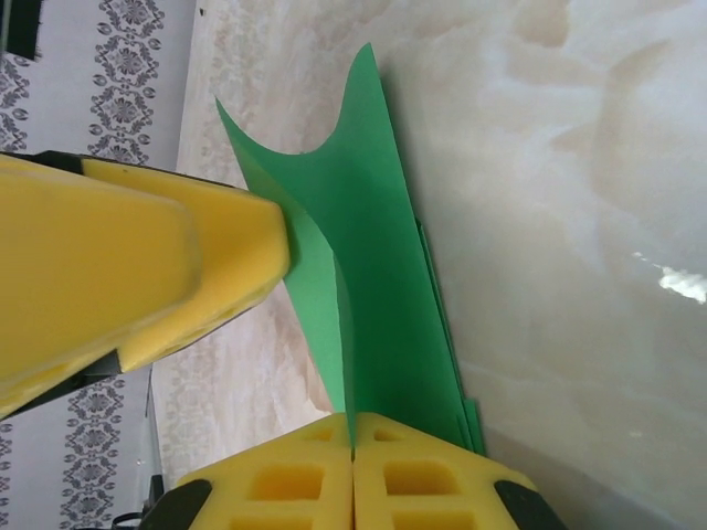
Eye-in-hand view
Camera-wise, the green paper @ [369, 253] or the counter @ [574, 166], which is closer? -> The counter.
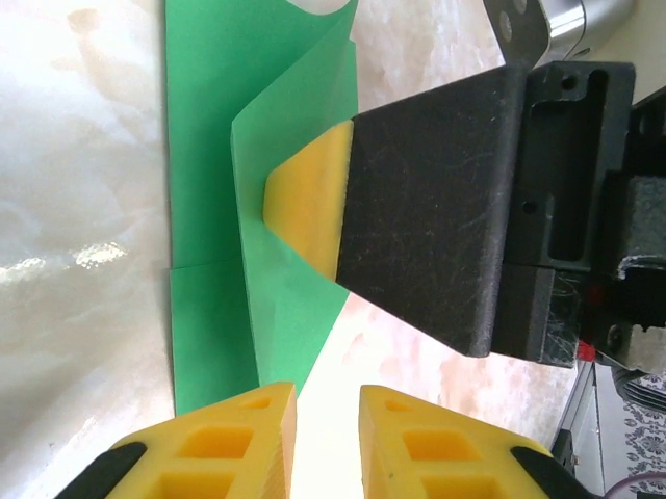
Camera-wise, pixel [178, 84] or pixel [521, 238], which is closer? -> Pixel [521, 238].
